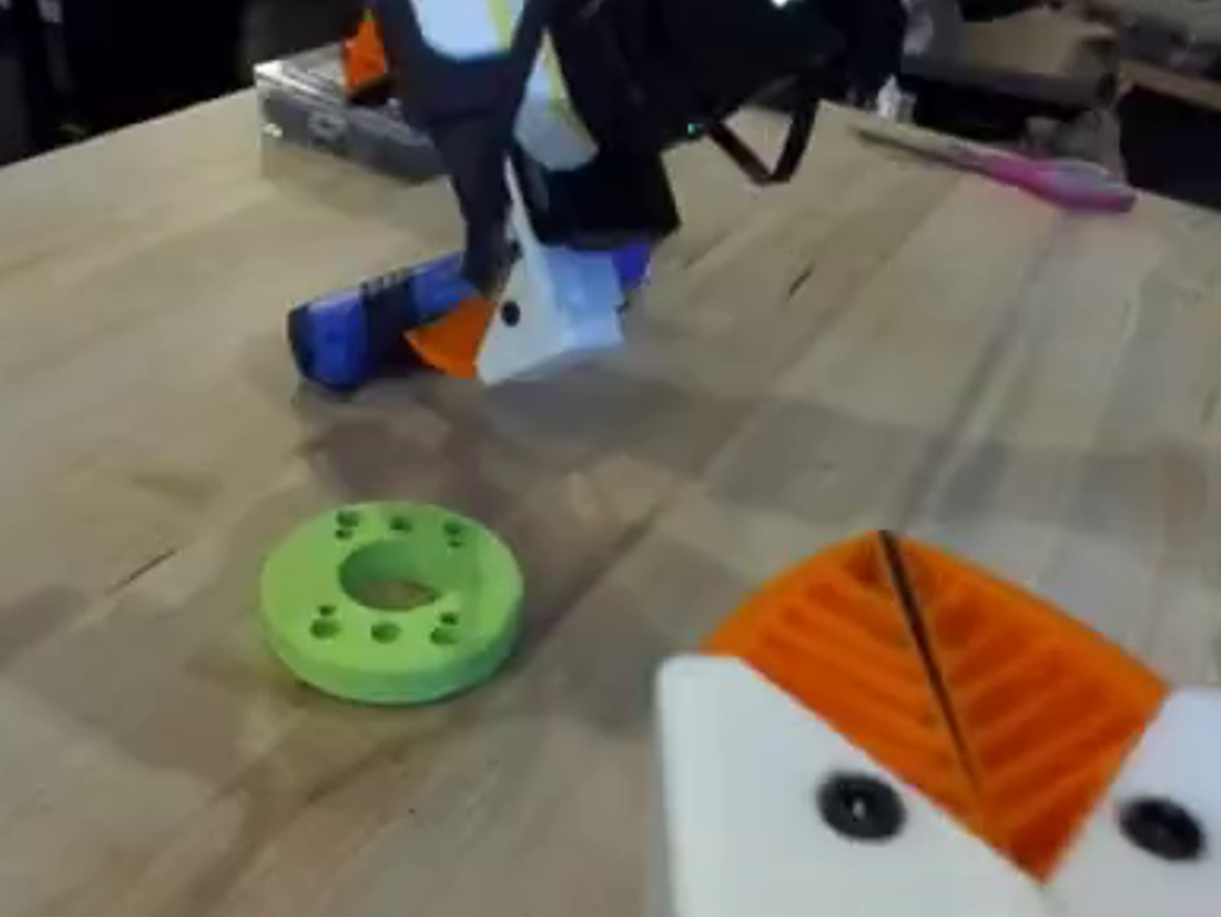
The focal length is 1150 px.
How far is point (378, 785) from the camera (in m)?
0.351
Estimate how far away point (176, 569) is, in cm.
41.5
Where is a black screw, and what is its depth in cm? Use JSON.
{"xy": [861, 798], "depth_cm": 11.5}
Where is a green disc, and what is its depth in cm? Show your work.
Pixel: (391, 582)
Endpoints: (261, 602), (521, 602)
Size in pixels = 521 - 261 = 260 px
Real size: about 8.6 cm
Depth = focal length * real size / size in pixels = 1150 * 8.6 / 260 = 38.0 cm
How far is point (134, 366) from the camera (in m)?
0.517
